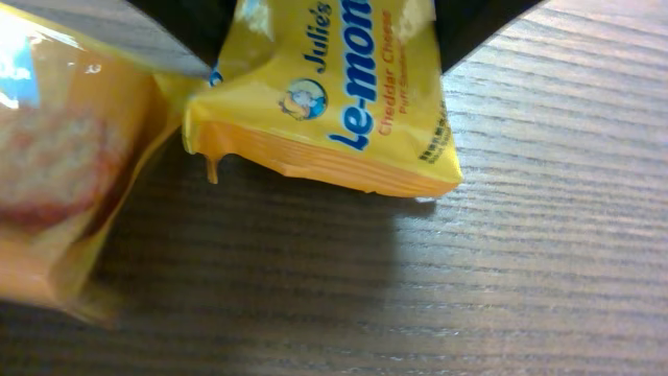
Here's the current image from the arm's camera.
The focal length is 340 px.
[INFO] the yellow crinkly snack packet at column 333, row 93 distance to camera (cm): 6
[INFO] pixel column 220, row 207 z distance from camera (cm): 8
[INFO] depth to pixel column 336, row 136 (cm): 6
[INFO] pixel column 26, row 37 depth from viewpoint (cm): 7
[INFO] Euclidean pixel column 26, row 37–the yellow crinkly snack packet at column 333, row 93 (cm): 6
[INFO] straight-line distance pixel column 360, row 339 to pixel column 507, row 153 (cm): 6
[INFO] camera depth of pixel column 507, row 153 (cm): 9
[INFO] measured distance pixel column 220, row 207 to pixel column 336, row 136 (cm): 3
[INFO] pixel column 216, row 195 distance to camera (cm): 8
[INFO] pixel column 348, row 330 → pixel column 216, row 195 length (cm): 4
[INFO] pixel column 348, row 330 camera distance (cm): 7
